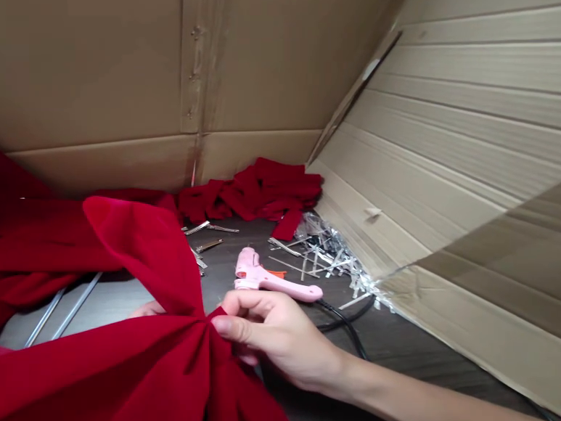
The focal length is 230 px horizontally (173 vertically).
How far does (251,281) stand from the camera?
31.1 cm

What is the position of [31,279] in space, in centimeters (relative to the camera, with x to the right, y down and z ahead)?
(-30.2, 11.3, 19.4)

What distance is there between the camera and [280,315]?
7.50 inches

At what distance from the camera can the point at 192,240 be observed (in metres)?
0.38

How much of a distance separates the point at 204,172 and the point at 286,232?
0.24m

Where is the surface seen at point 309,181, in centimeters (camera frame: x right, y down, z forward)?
(4.7, -7.2, 51.8)

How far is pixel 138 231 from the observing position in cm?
17.4

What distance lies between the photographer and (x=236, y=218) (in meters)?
0.48

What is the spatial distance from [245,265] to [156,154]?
1.008ft

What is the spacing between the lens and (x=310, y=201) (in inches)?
20.70

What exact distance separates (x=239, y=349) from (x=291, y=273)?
0.21 meters

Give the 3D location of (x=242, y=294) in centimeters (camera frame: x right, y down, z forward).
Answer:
(-2.8, 9.2, 19.4)

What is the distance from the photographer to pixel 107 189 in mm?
376

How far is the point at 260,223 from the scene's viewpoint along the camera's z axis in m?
0.48

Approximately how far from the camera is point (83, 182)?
12.96 inches

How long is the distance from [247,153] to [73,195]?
35.8 cm

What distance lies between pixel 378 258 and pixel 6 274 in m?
0.51

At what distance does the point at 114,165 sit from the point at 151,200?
118mm
